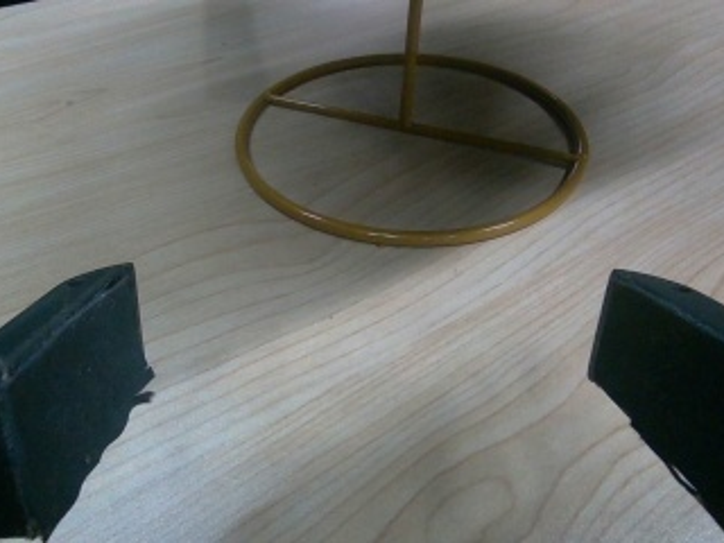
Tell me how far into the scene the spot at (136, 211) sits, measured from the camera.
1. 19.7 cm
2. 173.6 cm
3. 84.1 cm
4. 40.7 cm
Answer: 1. 19.7 cm
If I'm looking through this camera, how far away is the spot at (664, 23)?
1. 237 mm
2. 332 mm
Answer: 2. 332 mm
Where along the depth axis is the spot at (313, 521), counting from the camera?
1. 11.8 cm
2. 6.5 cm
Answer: 1. 11.8 cm
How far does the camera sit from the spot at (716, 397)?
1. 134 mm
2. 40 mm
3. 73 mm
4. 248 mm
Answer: 3. 73 mm
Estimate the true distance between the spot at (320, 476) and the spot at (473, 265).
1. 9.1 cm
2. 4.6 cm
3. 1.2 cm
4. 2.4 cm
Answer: 1. 9.1 cm
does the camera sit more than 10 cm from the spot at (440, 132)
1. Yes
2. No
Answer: 1. Yes
